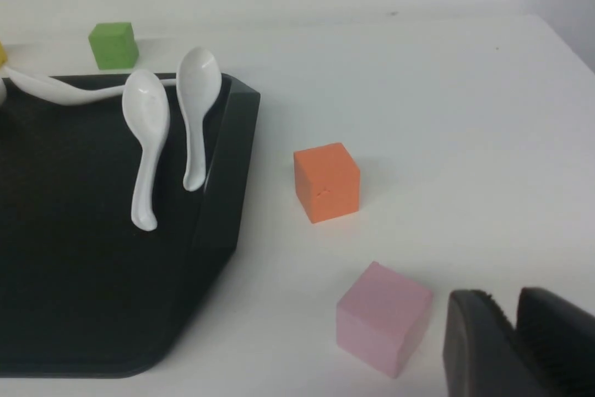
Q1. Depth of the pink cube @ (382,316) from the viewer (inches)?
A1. That's 8.8 in.

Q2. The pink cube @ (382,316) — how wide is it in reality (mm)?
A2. 44 mm wide.

